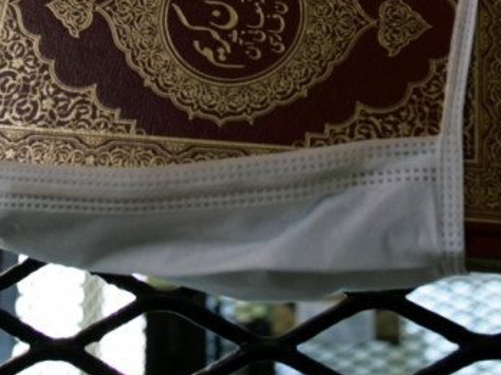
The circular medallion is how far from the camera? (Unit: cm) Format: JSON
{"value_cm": 48.0}
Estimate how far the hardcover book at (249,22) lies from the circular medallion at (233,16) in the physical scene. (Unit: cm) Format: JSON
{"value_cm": 0.6}
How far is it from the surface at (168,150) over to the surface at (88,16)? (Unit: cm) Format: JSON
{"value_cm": 6.1}
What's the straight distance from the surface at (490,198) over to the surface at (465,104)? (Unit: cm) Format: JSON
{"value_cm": 3.4}
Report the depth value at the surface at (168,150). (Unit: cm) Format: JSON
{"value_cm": 46.2}
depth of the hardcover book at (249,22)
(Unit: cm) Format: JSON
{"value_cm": 47.8}
